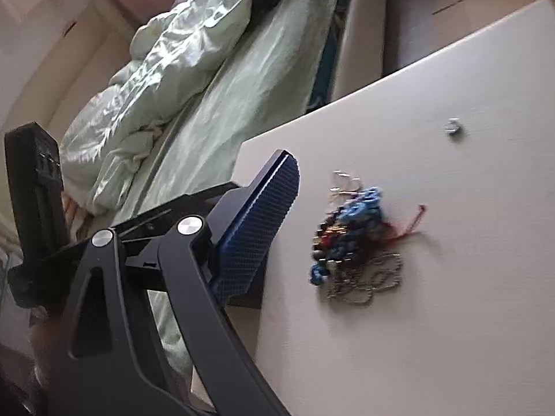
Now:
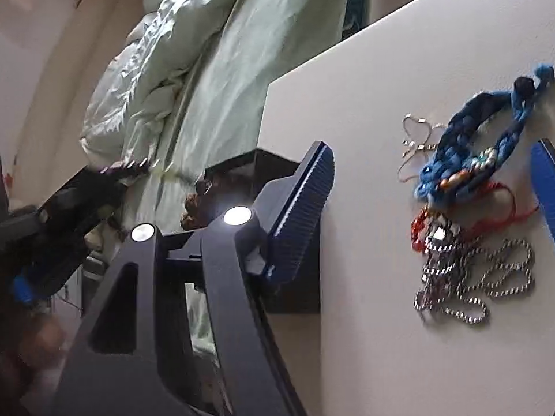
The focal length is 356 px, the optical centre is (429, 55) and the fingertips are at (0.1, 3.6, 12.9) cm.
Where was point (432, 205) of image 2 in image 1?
[337, 228]
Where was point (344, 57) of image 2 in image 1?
[301, 129]
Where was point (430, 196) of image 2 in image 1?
[337, 224]
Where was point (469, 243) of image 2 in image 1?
[362, 253]
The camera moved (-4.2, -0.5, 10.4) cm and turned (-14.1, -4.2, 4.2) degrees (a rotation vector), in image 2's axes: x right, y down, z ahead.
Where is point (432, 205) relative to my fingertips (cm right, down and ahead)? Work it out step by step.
In image 1: (337, 228)
Lens distortion: too large to triangulate
Depth by eye ≈ 16.9 cm
Right of the camera ≈ 0.2 cm
Down from the camera ≈ 7.6 cm
From the fingertips = (right, down, depth) - fingertips = (0.2, 7.6, 16.9) - (0.1, 3.6, 12.9) = (0.1, 4.0, 4.0) cm
If I closed now, would that point be between the fingertips? no
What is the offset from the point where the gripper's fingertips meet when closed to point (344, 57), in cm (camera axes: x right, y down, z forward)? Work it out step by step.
In image 1: (301, 129)
Lens distortion: small
With the camera's turn undone = (301, 129) rotated by (14.1, 4.2, -4.2) degrees = (335, 48)
Parallax in x = 335 - 344 = -9 px, too small to triangulate
Depth by eye ≈ 31.3 cm
Right of the camera ≈ -7.6 cm
Down from the camera ≈ 0.3 cm
From the fingertips = (right, down, depth) - fingertips = (-7.6, 0.3, 31.3) - (0.1, 3.6, 12.9) = (-7.7, -3.3, 18.4) cm
If I closed now, would that point be between the fingertips? no
